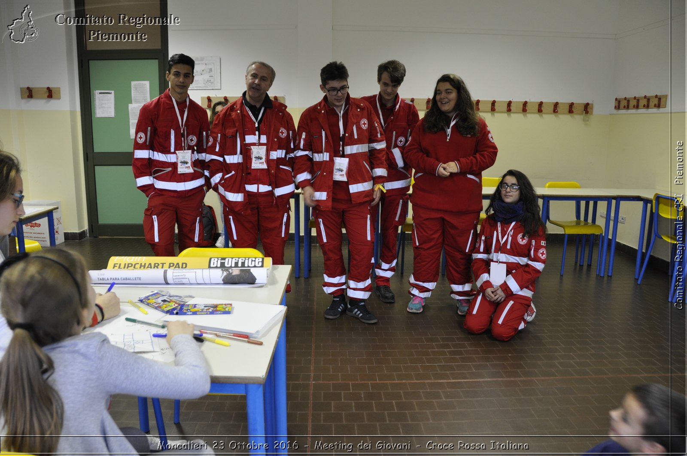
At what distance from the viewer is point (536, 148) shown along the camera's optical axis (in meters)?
6.02

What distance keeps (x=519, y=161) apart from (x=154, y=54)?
14.7 feet

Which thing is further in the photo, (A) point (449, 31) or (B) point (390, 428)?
(A) point (449, 31)

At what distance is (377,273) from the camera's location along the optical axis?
408 centimetres

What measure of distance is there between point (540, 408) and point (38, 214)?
389 cm

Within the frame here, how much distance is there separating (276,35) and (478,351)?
4.16 meters

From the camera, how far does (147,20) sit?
18.4 feet

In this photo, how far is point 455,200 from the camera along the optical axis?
342 cm

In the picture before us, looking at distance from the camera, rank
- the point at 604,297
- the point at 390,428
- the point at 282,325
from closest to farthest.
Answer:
the point at 282,325 → the point at 390,428 → the point at 604,297

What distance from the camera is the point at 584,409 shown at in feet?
7.99

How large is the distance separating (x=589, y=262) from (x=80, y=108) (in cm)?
597

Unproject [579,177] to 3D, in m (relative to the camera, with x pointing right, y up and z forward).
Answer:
(2.92, 0.63, 6.11)

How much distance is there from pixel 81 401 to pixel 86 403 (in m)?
0.01

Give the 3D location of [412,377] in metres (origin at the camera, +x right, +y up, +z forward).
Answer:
(0.38, -0.82, 2.72)

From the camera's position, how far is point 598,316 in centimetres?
371

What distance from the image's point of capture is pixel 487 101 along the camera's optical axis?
5.84 m

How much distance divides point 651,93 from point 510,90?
56.5 inches

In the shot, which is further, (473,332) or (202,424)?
(473,332)

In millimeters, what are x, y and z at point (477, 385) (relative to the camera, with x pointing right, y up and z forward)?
(718, -846, 2646)

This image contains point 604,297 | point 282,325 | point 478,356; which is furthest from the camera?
point 604,297

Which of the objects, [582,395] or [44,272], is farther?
[582,395]

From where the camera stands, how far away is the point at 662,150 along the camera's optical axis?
4965mm

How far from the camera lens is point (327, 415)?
2.34 m
